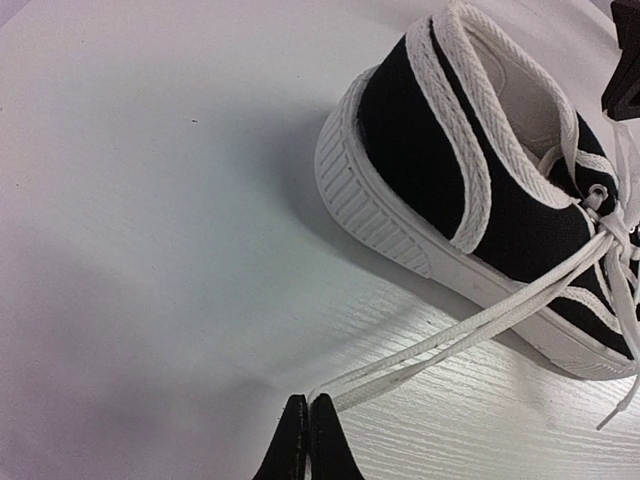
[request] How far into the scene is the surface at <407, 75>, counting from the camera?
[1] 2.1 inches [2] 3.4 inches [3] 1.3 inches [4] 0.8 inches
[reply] 2
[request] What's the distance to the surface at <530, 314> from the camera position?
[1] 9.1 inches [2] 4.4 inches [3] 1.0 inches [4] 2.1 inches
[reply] 2
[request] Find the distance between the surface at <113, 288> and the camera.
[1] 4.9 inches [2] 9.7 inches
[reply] 1
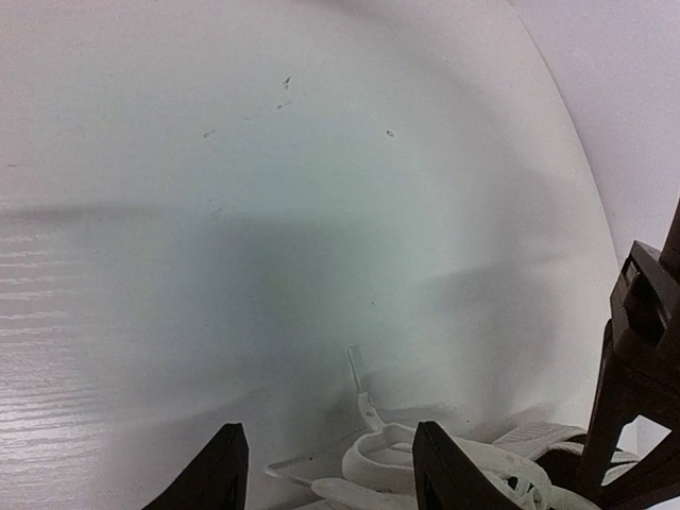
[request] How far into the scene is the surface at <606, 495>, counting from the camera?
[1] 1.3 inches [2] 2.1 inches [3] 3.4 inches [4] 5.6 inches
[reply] 3
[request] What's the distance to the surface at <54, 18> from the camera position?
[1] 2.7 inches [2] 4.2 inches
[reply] 2
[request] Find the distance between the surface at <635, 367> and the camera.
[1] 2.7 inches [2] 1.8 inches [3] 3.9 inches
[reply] 1
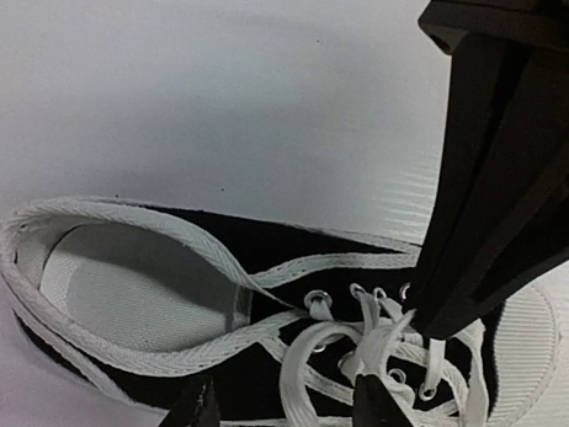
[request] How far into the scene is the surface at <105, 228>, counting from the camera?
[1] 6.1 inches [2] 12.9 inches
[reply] 1
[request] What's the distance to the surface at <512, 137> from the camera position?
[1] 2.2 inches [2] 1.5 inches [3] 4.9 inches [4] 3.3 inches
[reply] 4
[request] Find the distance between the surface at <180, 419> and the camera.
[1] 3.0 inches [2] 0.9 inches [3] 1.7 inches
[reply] 1
